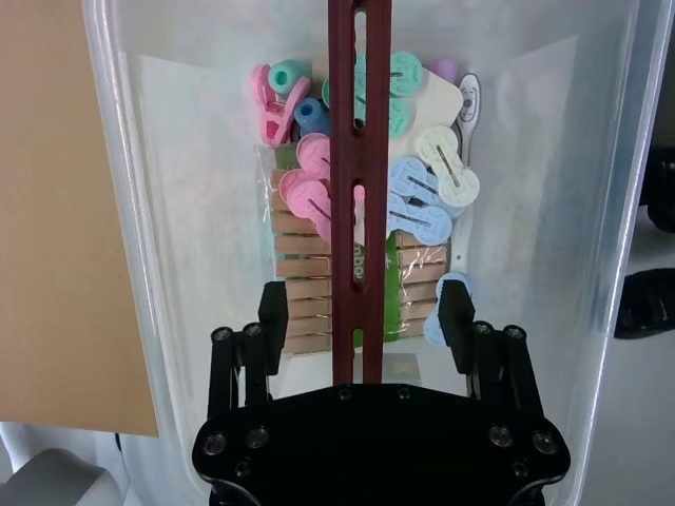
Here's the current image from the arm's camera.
how much further back is the surface at 77,388 compared to the surface at 405,32
[centimetres] Answer in JSON.
Answer:
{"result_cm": 18.8}
how much further back is the surface at 30,115 compared to the surface at 431,136
[centimetres] Answer in JSON.
Answer:
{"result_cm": 9.5}
how much further back is the surface at 428,305 compared to the surface at 426,106
[centimetres] Answer in JSON.
Answer:
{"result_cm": 5.6}
The surface at 322,253: less than 56 centimeters from camera? Answer in JSON.
Answer:
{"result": true}
How far is the surface at 431,136 from the surface at 405,32 (centimetres)? Answer in JSON.
Answer:
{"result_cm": 6.6}
